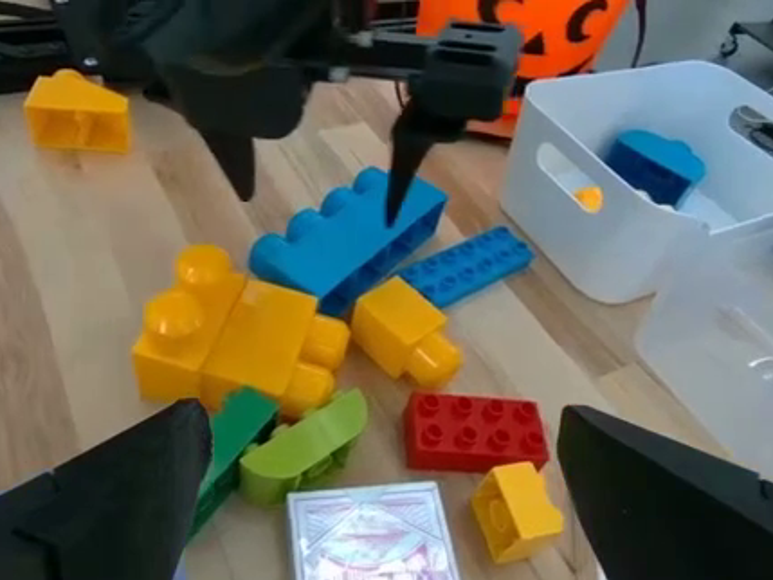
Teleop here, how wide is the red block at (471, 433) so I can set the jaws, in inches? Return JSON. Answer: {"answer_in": 1.3}
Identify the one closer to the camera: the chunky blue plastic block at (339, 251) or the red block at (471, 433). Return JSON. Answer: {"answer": "red block"}
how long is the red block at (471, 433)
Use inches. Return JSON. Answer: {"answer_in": 2.6}
